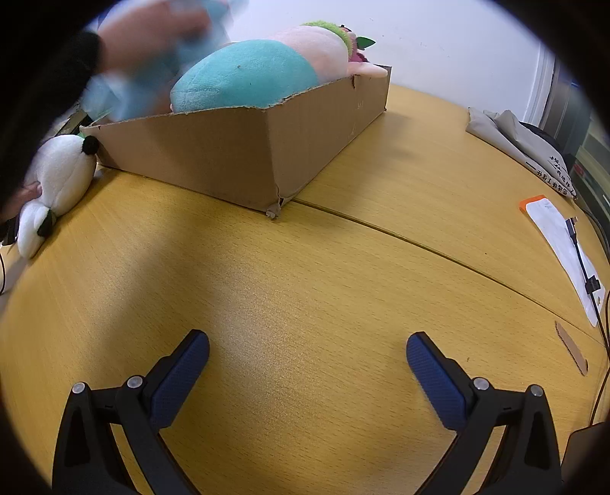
Of the spot at pixel (429, 154) and the spot at pixel (302, 230), the more distant from the viewpoint is the spot at pixel (429, 154).
The distance separating the spot at pixel (302, 230) and the spot at pixel (501, 192) is roughly 0.261 m.
The z-distance from the camera to the spot at pixel (501, 192) is 0.209 m.
The spot at pixel (278, 374) and the spot at pixel (186, 217) are 0.143 m apart.
The spot at pixel (278, 374) lies at roughly 0.105 m from the camera.
